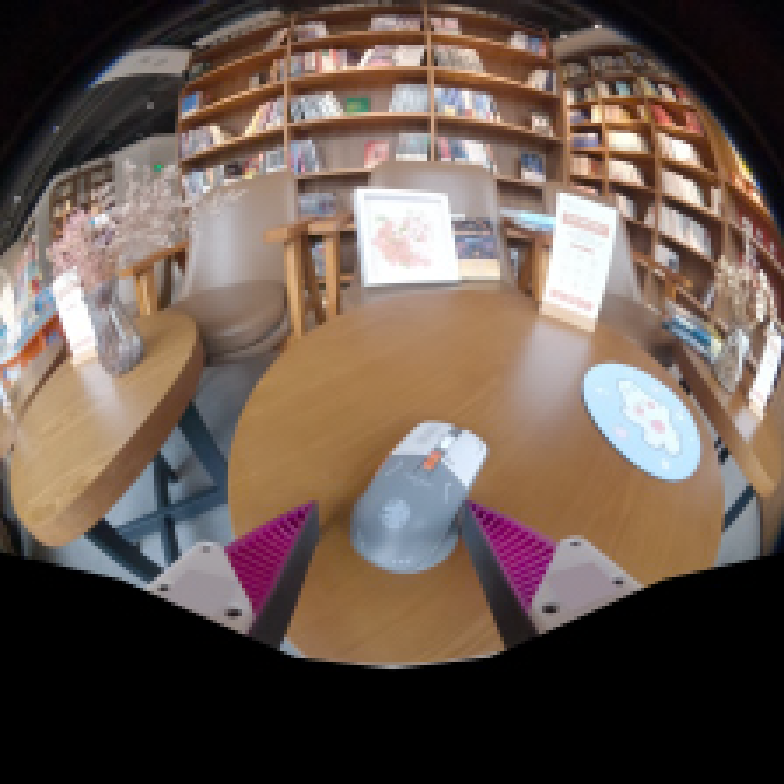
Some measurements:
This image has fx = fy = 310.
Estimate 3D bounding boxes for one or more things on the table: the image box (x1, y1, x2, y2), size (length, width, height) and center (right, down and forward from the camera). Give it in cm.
gray computer mouse: [350, 420, 486, 574]; [11.1, 6.5, 3.7]; [2.1, 6.8, 19.7] cm

